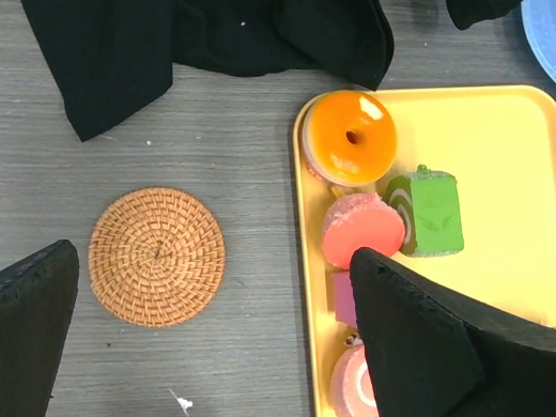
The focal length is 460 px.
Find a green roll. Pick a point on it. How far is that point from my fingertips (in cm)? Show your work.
Where the fingertips would meet: at (211, 256), depth ≈ 14.9 cm
Green roll: at (431, 212), depth ≈ 30.3 cm
Ahead = object depth - fingertip depth = 30.3 - 14.9 = 15.4 cm
Right of the fingertips ≈ 14.2 cm
Down from the fingertips ≈ -1.0 cm
Distance = sqrt(ahead^2 + right^2 + down^2) = sqrt(15.4^2 + 14.2^2 + (-1.0)^2) = 21.0 cm
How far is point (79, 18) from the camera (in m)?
0.328
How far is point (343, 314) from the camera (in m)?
0.319
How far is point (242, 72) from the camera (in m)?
0.339
